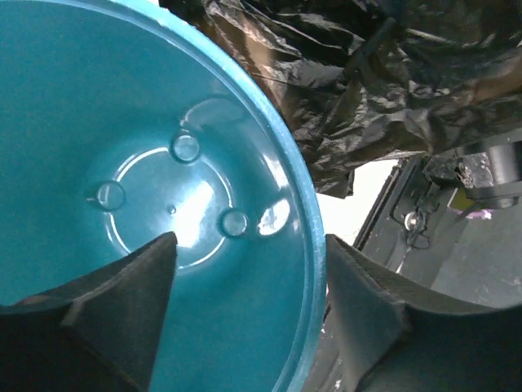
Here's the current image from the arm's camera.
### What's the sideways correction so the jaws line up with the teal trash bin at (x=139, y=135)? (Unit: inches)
2.8 in left

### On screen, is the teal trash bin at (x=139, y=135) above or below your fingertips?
above

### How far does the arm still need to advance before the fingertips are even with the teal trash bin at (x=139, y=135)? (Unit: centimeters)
7.5 cm

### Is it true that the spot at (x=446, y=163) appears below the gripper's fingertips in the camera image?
no

